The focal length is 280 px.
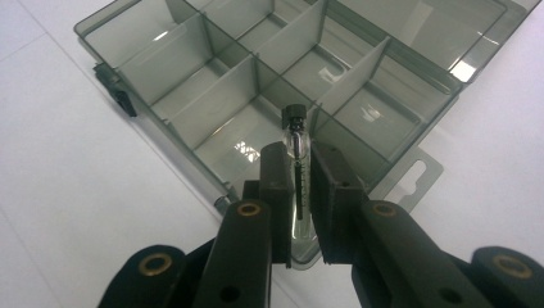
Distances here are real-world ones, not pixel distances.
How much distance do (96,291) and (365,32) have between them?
219 millimetres

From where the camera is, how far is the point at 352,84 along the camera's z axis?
0.170 metres

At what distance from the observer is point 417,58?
156 millimetres

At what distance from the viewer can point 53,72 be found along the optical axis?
0.211 m

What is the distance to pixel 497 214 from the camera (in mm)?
164

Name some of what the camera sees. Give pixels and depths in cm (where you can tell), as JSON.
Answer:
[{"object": "small glass vial", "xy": [297, 145]}, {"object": "open compartment box", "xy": [154, 49], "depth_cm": 16.7}]

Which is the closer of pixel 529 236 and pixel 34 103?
pixel 529 236

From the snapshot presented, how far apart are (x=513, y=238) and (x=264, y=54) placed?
18.0cm

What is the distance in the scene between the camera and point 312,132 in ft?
0.568

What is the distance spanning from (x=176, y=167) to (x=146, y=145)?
2.7 cm

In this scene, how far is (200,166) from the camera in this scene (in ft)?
0.449

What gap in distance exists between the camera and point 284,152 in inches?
3.71

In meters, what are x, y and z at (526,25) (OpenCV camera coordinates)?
(0.199, -0.100, 0.217)

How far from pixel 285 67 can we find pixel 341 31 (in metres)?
0.059

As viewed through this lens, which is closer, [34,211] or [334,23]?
[34,211]

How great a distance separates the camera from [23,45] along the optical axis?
0.222m

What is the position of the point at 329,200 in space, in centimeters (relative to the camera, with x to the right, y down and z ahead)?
(1.6, 1.3, 7.7)
